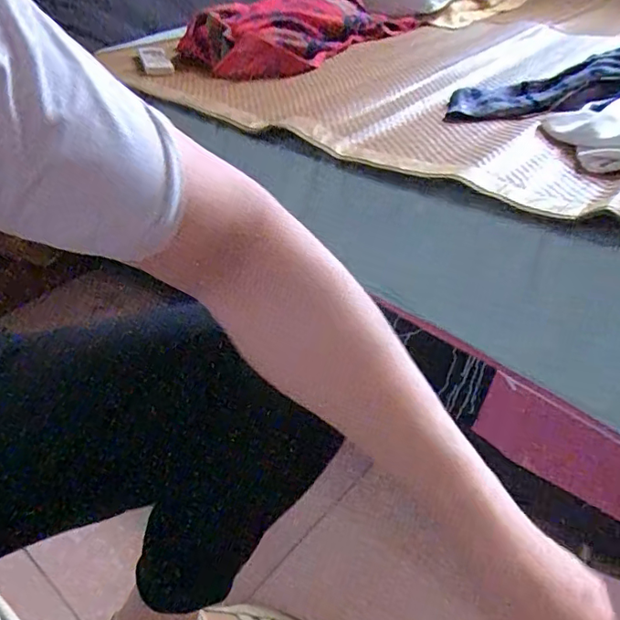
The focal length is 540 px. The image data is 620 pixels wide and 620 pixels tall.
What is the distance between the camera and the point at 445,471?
32.3cm

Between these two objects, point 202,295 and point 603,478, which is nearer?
point 202,295

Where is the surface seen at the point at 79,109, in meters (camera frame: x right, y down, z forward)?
(-0.102, -0.089, 0.237)

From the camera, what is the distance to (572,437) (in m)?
0.599

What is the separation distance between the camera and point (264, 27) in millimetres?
1056

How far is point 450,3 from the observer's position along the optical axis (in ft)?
4.299

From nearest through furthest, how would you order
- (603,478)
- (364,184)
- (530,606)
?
(530,606) < (603,478) < (364,184)

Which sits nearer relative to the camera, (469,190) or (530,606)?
(530,606)

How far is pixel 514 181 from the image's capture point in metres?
0.673

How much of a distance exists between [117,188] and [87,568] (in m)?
0.653

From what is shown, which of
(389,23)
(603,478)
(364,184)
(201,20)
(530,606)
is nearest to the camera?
(530,606)

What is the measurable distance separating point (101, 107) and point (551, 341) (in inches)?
20.95

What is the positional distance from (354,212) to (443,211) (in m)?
0.129

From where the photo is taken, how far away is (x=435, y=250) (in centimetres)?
68.5

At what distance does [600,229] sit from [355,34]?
91.5 cm

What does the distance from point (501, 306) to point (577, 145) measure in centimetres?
27.2

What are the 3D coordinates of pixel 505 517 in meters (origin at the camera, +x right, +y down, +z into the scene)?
(0.112, 0.119, 0.309)

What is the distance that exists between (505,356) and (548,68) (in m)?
0.697

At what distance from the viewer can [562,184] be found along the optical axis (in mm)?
670

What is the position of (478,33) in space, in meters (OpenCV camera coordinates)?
(0.392, -0.647, 1.281)

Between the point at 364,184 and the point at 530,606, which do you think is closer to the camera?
the point at 530,606

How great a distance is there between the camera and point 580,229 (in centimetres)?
58.8

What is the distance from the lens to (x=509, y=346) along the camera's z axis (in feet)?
2.068
